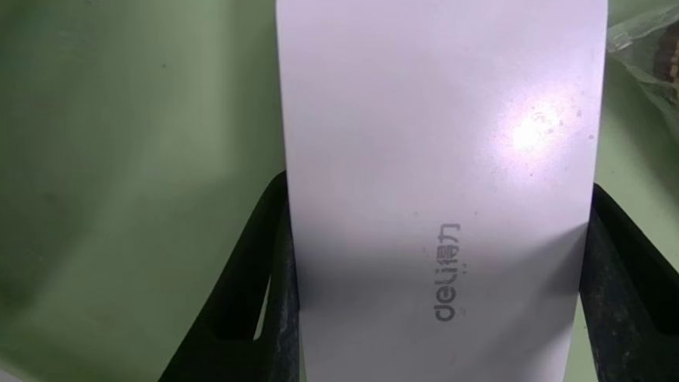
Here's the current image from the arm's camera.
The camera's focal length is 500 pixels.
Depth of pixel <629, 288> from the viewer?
Around 8.7 cm.
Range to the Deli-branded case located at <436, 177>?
10.0 cm, roughly.
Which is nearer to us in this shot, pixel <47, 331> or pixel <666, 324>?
Pixel <666, 324>, I think.
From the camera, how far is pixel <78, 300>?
14.1 cm or so.
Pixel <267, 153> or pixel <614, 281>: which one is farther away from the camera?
Pixel <267, 153> is the more distant one.
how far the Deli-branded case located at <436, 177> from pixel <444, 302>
Somewhere around 2.9 cm.
